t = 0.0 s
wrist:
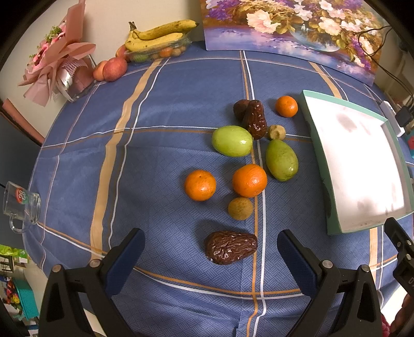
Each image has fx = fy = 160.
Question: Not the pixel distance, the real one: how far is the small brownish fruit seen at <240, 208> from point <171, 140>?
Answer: 13.7 centimeters

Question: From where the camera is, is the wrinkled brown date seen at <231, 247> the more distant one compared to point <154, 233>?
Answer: no

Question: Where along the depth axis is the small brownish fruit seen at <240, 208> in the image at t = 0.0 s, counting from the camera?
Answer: 16.1 centimeters

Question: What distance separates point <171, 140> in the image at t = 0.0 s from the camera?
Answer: 22.2 centimeters

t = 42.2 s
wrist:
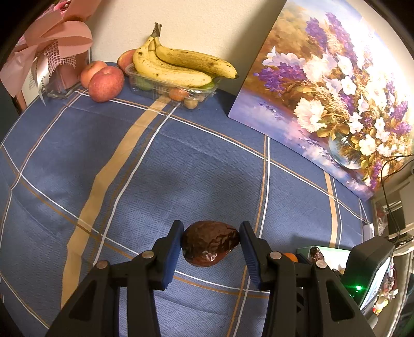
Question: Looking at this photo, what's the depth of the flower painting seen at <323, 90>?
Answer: 20.8 centimeters

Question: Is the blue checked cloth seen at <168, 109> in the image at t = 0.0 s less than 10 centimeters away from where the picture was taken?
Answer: no

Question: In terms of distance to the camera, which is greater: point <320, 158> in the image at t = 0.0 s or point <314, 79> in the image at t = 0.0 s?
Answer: point <314, 79> in the image at t = 0.0 s

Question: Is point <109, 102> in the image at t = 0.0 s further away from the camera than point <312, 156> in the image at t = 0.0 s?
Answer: yes

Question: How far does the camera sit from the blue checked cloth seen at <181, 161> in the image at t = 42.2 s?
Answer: 23.0 centimeters

